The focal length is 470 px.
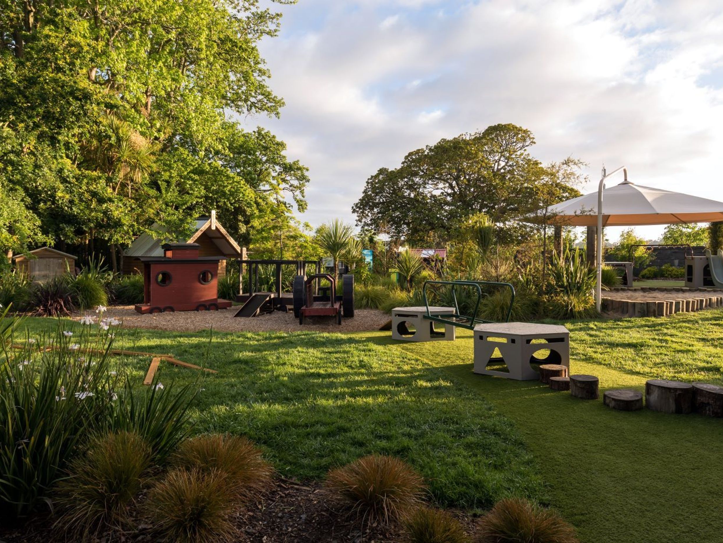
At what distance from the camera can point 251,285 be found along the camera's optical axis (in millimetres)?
11974

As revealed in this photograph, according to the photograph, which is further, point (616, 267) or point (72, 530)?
point (616, 267)

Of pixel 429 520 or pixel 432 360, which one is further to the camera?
pixel 432 360

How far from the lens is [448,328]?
735 centimetres

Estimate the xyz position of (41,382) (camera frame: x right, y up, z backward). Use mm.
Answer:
(-1597, -554, -2337)

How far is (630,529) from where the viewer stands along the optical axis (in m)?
2.12

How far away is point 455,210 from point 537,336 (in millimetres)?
22747

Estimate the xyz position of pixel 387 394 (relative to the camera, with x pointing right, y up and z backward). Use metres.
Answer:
(0.23, -1.09, -4.18)

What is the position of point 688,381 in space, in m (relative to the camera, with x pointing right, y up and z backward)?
(3.23, -1.09, -4.66)

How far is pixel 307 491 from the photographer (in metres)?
2.44

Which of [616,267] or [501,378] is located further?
[616,267]

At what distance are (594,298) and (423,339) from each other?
445 cm

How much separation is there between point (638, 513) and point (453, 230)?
72.5 feet

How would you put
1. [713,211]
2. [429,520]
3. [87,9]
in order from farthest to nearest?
[87,9]
[713,211]
[429,520]

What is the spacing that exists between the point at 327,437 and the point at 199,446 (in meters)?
0.96

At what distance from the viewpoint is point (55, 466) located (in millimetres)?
2168

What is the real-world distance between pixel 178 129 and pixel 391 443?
17292 millimetres

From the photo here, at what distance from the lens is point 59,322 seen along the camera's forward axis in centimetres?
241

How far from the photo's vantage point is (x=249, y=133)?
2253cm

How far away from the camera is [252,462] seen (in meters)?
2.40

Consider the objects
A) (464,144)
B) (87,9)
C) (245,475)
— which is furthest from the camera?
(464,144)

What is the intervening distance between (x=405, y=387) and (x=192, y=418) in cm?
198

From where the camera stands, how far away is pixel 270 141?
22.7 metres
